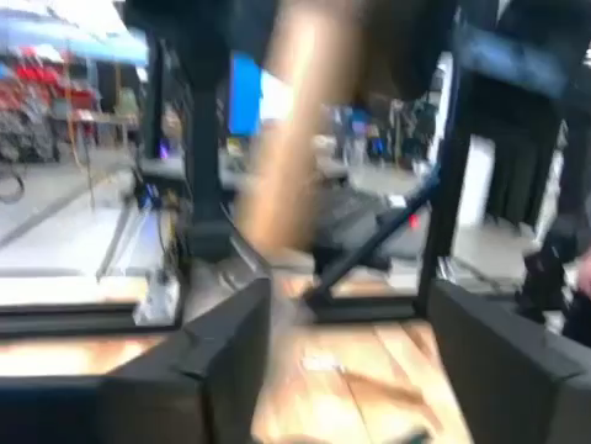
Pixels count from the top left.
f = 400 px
- Measure the spot at [49, 149] to the spot at [346, 230], straight line. (in inches)
- 180.1 in
- Measure the spot at [69, 242] to the spot at [265, 201], straight line. (in inches)
- 138.6 in
- Measure the spot at [177, 355] to the spot at [342, 211], straight line. (in inches)
- 34.9 in
